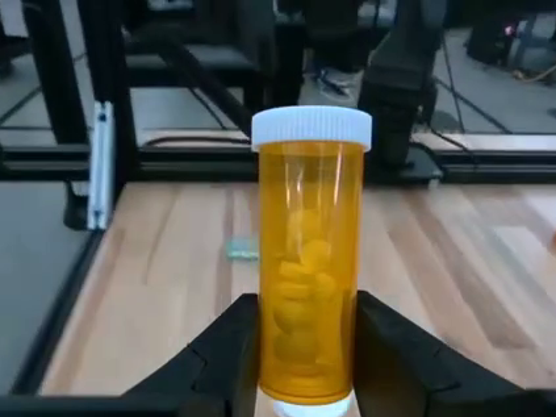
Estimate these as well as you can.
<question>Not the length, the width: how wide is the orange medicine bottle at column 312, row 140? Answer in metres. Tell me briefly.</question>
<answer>Roughly 0.021 metres.</answer>
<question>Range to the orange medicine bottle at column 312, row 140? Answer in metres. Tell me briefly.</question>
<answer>About 0.085 metres.</answer>
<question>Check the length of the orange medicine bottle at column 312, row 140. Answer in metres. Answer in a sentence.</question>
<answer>It's about 0.061 metres long.</answer>
